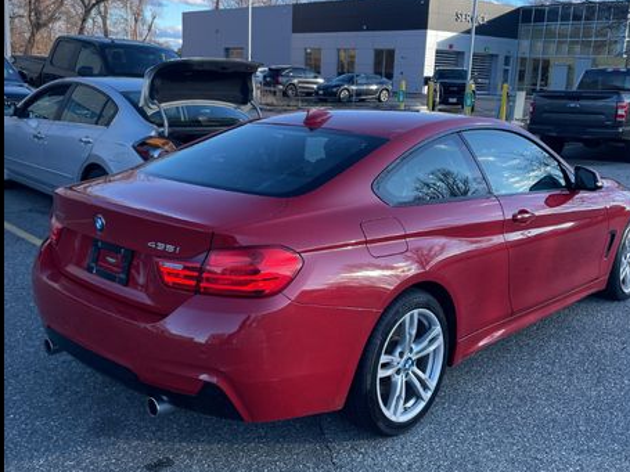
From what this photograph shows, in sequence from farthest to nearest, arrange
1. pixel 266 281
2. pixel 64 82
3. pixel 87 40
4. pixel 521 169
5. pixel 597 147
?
pixel 597 147 → pixel 87 40 → pixel 64 82 → pixel 521 169 → pixel 266 281

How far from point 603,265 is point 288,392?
9.46 feet

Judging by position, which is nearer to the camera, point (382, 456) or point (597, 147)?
point (382, 456)

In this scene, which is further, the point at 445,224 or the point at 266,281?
the point at 445,224

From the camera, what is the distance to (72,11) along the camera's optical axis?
41.9 meters

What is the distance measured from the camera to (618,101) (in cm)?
1303

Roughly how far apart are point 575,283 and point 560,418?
1.22 m

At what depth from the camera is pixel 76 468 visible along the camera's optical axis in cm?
288

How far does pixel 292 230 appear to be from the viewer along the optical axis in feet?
8.99

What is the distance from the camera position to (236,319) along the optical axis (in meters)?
2.57

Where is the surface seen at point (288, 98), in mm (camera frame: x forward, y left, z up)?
(31812, 1228, 6412)

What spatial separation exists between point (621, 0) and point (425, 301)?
76.7ft

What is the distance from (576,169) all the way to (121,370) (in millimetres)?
3141

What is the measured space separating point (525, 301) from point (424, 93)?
39.7m

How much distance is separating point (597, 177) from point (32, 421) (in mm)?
3629

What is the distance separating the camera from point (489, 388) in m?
3.71

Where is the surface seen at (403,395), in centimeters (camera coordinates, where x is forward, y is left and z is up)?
(320, -41, -74)

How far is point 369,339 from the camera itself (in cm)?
293

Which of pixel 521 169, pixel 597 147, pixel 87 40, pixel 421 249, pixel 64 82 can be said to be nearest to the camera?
pixel 421 249

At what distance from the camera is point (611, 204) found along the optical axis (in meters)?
4.63

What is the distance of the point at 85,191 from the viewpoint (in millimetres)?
3333

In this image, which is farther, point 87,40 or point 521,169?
point 87,40

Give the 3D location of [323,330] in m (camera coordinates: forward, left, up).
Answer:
(2.73, -0.03, -0.38)
